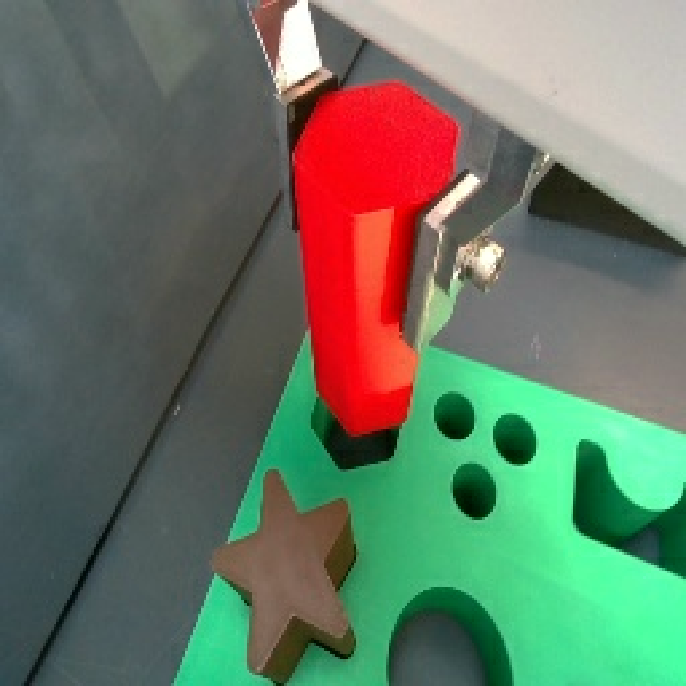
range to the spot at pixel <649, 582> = 18.5 cm.
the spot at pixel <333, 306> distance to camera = 14.1 cm.
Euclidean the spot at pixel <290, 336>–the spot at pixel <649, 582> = 23.5 cm.
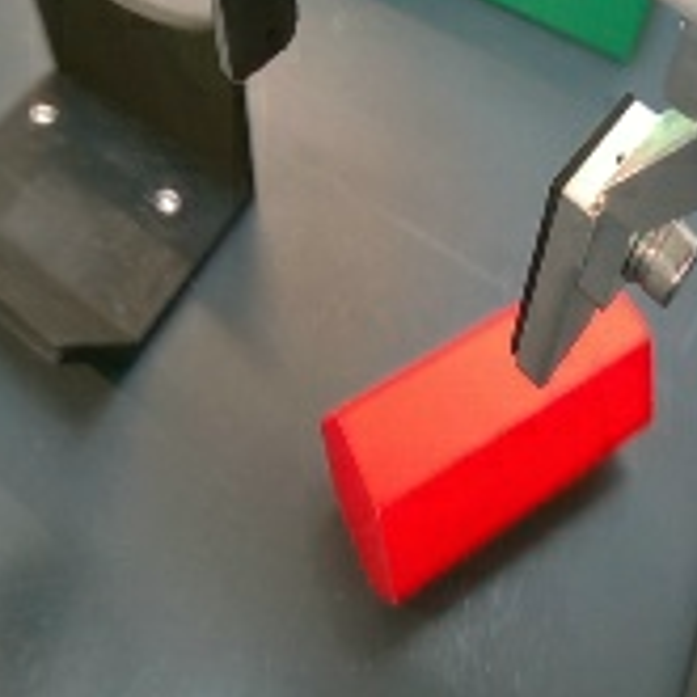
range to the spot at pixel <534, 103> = 32.2 cm.
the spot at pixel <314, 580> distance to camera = 22.1 cm.
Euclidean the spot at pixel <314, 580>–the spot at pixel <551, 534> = 8.2 cm.
